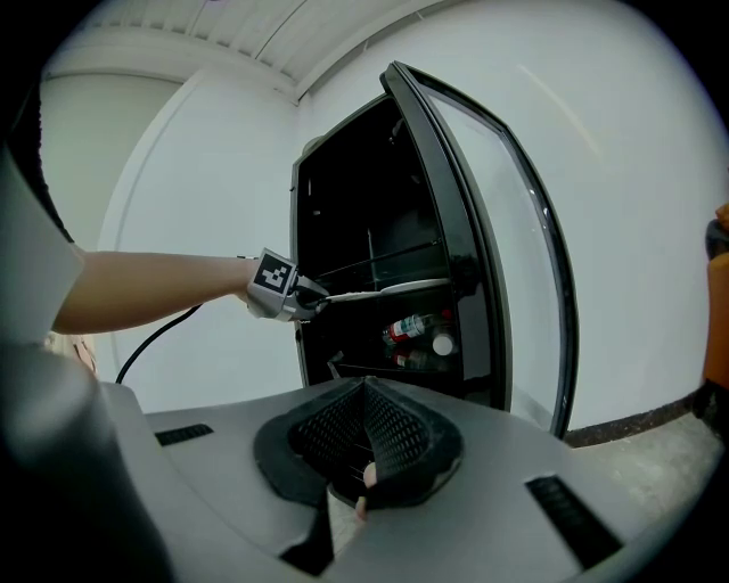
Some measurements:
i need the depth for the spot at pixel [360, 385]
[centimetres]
approximately 10.0 cm
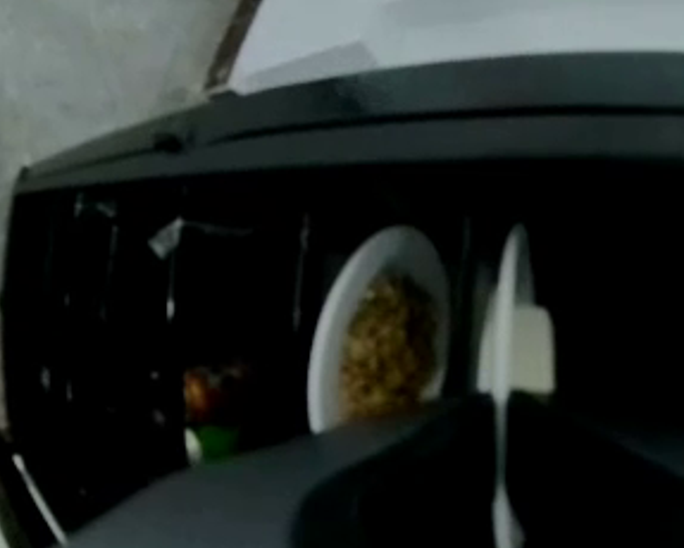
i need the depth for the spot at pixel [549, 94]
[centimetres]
approximately 7.2 cm
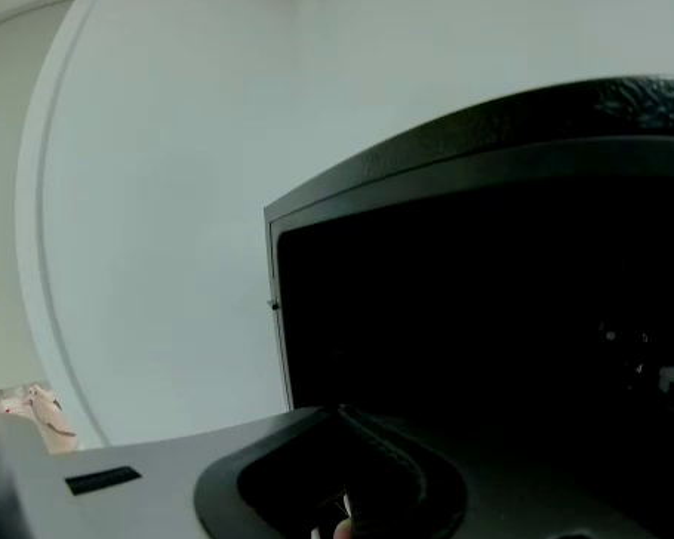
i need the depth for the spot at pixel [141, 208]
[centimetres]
approximately 53.3 cm
